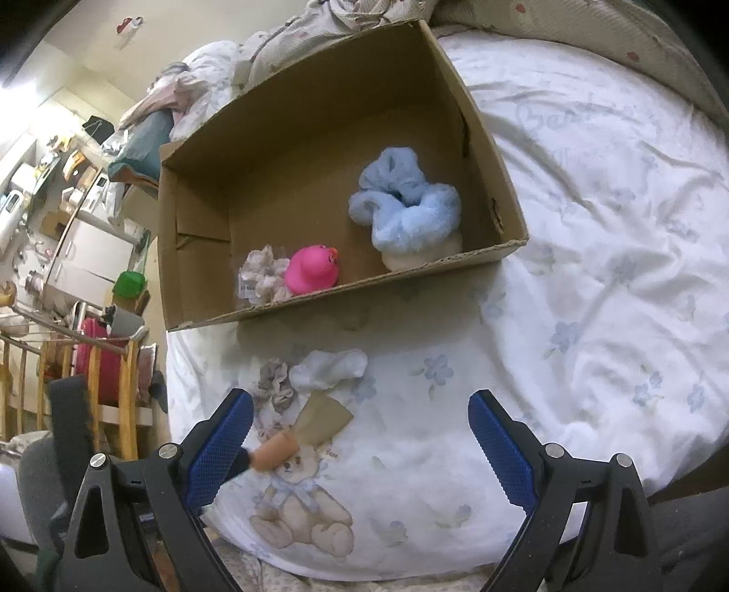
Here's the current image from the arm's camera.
Out of pixel <296, 536> and pixel <315, 198>, which one is the farther away?
I think pixel <315, 198>.
Camera-to-pixel <173, 168> range? Use millimetres.
It's about 223 millimetres away.
Find the difference in distance from the camera, pixel <184, 207> versus pixel <432, 386>. Use millimetres.
46 millimetres, approximately.
What depth does the camera see pixel <325, 214> at? Use millimetres.
It's roughly 258 millimetres from the lens.
